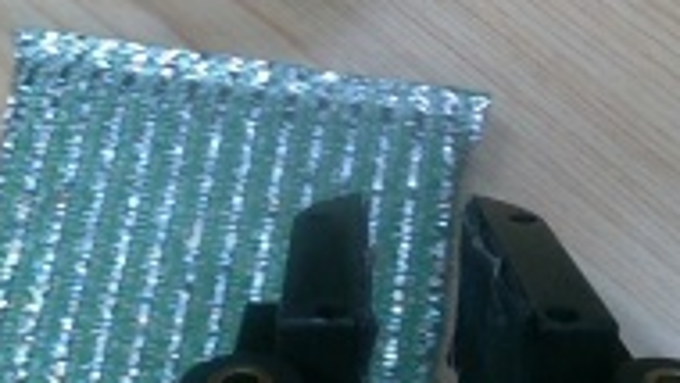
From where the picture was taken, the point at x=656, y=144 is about 0.164 meters away.
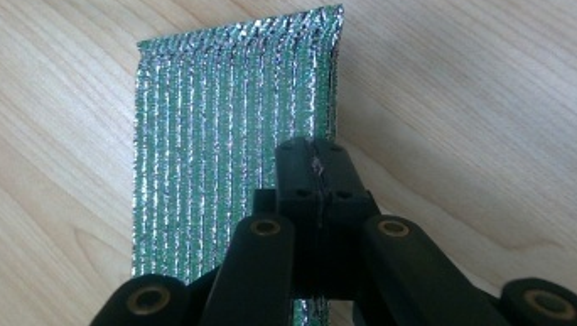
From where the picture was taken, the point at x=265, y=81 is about 0.132 meters away.
